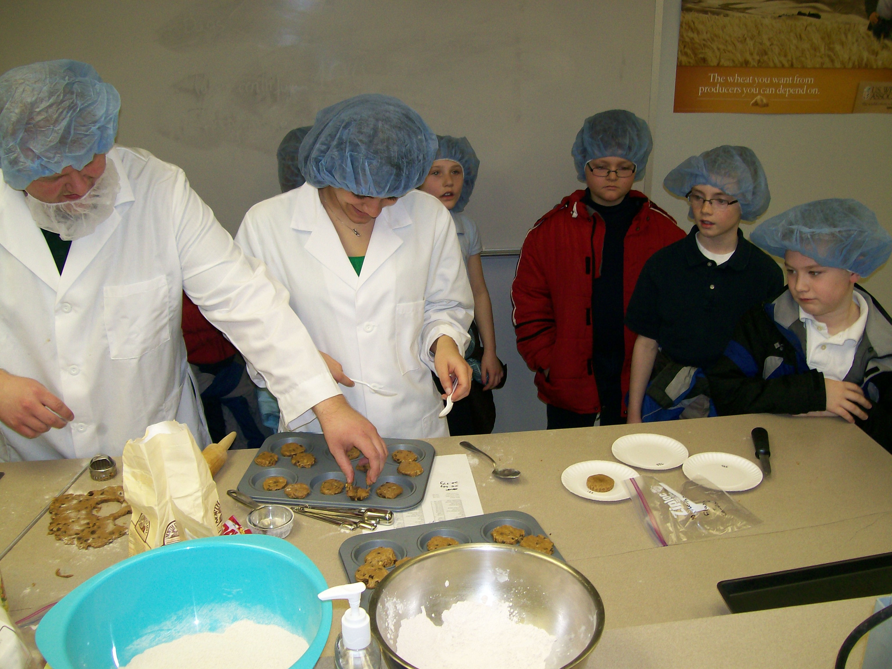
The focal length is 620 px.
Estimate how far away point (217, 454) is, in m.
1.503
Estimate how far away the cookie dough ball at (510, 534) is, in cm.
124.3
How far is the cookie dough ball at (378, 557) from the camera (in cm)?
118.1
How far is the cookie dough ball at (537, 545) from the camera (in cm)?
120.1
